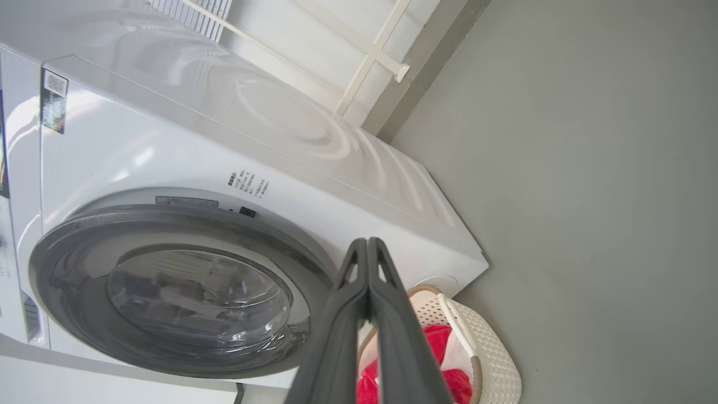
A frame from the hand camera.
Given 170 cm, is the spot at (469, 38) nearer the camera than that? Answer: Yep
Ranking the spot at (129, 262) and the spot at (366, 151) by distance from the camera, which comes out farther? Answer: The spot at (366, 151)
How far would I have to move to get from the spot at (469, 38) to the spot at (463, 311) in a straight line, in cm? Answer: Around 93.5 cm
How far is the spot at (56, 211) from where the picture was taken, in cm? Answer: Around 35.6 cm
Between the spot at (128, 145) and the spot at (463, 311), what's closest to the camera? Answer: The spot at (128, 145)
